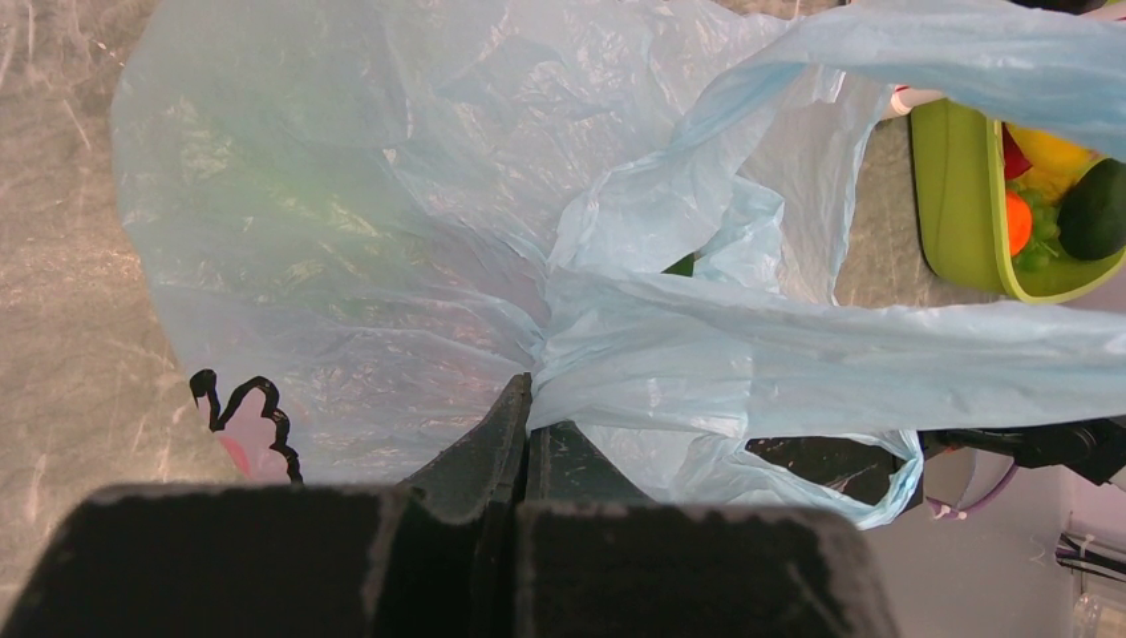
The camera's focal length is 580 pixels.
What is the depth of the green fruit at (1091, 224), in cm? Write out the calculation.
True size ≈ 9.1 cm
Endpoints: (1091, 168), (1091, 259)
Apparent size = 259 - 168 = 91 px
Distance = focal length * true size / apparent size = 580 * 9.1 / 91 = 58.0 cm
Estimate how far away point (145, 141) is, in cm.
24.4
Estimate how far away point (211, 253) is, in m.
0.256
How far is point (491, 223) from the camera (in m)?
0.280
